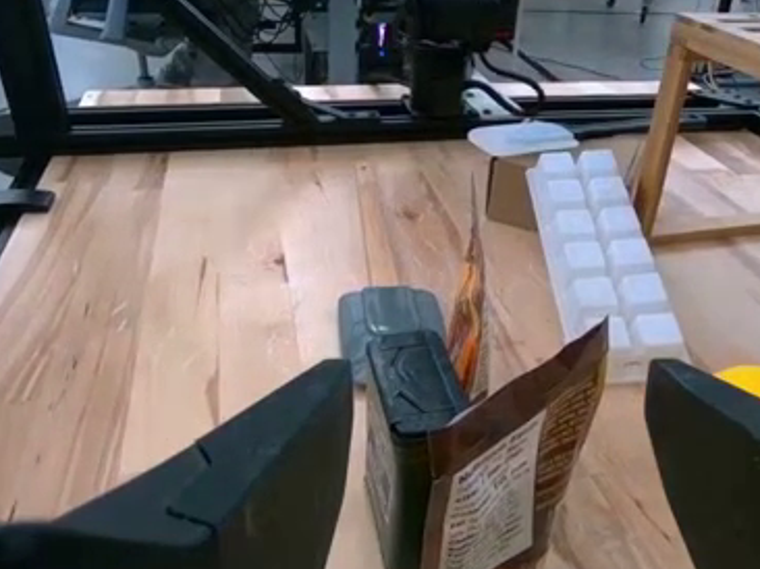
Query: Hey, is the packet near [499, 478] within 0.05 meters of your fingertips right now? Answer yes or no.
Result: No
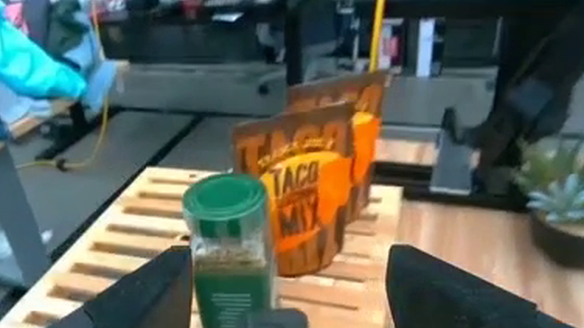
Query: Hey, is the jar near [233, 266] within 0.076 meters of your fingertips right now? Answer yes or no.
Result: No
